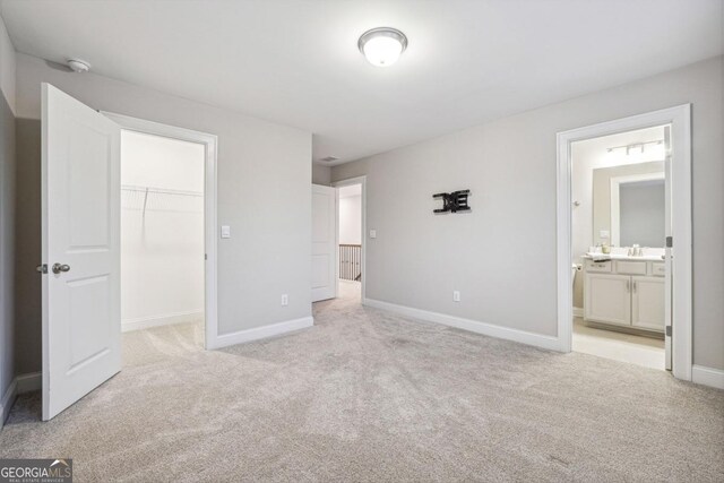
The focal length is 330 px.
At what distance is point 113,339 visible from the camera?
2.61 meters

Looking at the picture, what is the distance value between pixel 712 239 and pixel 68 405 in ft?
15.1

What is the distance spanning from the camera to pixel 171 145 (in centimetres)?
422

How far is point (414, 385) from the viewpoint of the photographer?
8.04 feet

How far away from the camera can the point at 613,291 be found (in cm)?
400

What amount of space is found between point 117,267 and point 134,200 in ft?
5.53

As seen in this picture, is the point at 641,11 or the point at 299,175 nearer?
the point at 641,11

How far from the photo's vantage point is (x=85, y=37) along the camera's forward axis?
7.07ft

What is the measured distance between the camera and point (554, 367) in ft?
9.20

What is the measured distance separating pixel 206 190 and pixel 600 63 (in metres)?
3.50

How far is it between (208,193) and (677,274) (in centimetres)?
408

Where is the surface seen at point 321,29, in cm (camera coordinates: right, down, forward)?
(-25, -133, 206)

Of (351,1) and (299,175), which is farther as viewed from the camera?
(299,175)

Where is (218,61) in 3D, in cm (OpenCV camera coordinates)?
(-106, -133, 243)

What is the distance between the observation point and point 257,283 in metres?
3.60

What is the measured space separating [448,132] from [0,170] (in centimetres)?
398

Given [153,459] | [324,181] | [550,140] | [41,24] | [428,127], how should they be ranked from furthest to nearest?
[324,181] > [428,127] > [550,140] > [41,24] > [153,459]

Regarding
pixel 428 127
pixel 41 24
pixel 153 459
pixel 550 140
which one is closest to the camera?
pixel 153 459

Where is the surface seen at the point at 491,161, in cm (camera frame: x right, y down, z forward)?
(146, -91, 370)

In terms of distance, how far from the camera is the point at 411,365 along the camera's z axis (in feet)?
9.25

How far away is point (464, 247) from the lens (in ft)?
13.1

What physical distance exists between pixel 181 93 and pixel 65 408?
2570mm

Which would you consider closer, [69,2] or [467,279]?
[69,2]
